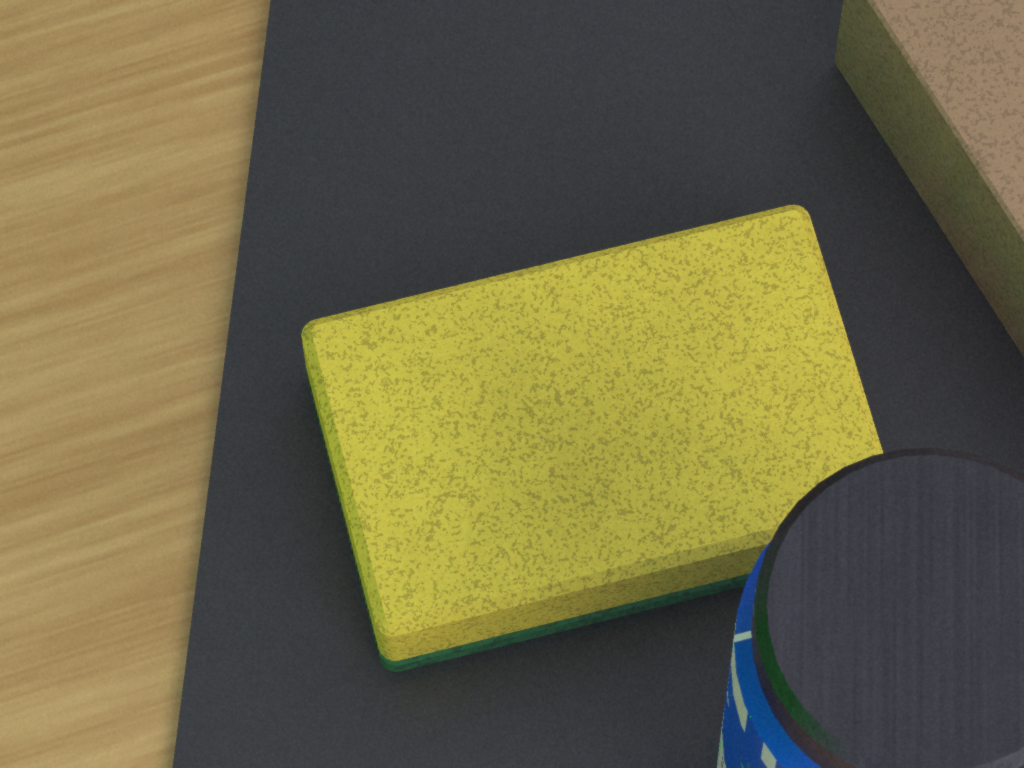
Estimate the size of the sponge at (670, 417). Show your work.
Actual size ≈ 10.1 cm
Endpoints: (339, 500), (857, 371)
Apparent size = √((857 - 339)² + (500 - 371)²) = 534 px
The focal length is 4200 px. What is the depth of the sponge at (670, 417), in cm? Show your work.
Depth = focal length × actual size / apparent size = 4200 × 10.1 / 534 = 79.4 cm
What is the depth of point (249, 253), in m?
0.83
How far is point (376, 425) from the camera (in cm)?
79.1
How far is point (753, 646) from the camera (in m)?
0.68
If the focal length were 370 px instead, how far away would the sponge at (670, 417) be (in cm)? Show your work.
Depth = focal length × actual size / apparent size = 370 × 10.1 / 534 = 7.0 cm
